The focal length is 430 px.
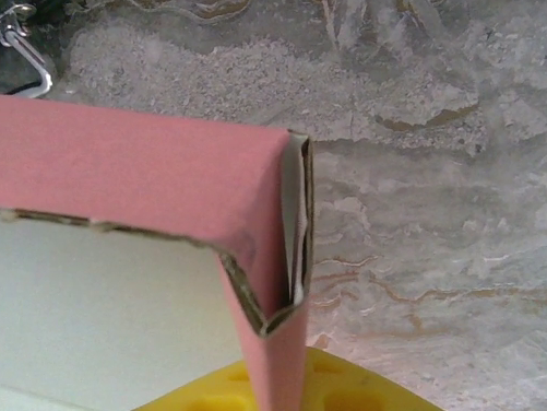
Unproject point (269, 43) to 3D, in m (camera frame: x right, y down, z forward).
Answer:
(-0.002, -0.076, 0.201)

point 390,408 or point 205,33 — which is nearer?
point 390,408

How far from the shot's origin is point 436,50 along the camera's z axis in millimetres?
169

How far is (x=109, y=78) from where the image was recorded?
9.70 inches

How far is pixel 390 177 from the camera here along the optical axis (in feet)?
0.60

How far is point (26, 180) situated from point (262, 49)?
160 mm

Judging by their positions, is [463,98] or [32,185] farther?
[463,98]

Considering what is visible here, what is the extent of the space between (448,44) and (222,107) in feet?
0.35

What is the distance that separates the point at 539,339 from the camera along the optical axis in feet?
0.53

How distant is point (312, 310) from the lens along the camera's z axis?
0.20m

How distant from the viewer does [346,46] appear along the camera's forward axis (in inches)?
7.28

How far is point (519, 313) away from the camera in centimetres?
16.5

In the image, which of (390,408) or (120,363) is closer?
(390,408)

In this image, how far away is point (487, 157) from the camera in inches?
6.50

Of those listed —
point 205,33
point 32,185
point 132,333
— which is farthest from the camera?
point 205,33

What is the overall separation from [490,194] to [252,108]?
11.2 centimetres

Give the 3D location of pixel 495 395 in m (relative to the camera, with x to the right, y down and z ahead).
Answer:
(0.091, 0.078, 0.172)

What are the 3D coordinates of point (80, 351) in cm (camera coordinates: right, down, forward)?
(-6.6, 5.0, 14.5)

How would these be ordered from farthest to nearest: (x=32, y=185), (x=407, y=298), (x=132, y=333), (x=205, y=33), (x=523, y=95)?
(x=205, y=33) → (x=407, y=298) → (x=523, y=95) → (x=132, y=333) → (x=32, y=185)

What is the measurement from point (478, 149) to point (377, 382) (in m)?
0.12

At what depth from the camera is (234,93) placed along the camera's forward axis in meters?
0.21

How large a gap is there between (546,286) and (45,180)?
17.3cm
